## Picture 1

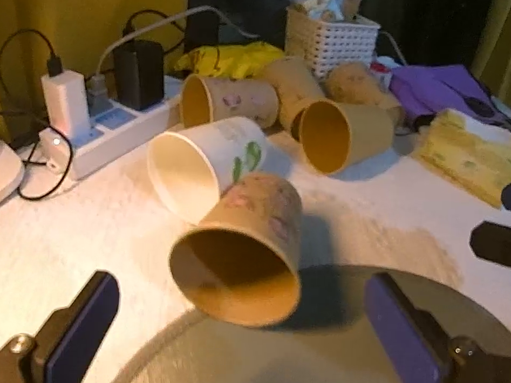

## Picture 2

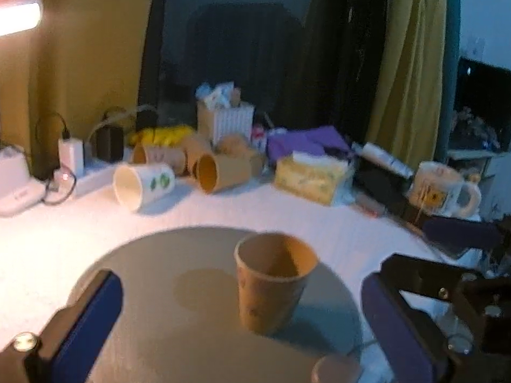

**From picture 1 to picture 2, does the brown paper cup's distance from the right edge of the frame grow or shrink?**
grow

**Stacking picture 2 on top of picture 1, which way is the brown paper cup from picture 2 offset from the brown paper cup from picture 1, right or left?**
left

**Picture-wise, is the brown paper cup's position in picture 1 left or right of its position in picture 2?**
right

